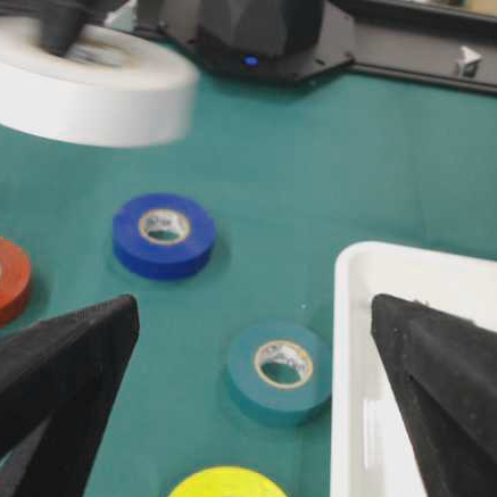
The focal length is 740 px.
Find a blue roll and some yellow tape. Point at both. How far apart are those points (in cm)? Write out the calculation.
Blue roll: pixel (164, 233), depth ≈ 52.9 cm
Yellow tape: pixel (232, 495), depth ≈ 38.4 cm
Offset across the image ≈ 15.6 cm
Depth offset = 52.9 - 38.4 = 14.5 cm
Total distance = sqrt(offset across the image^2 + depth offset^2) = sqrt(15.6^2 + 14.5^2) = 21.3 cm
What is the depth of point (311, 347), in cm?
46.4
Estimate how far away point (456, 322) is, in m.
0.13
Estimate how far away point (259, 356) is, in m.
0.45
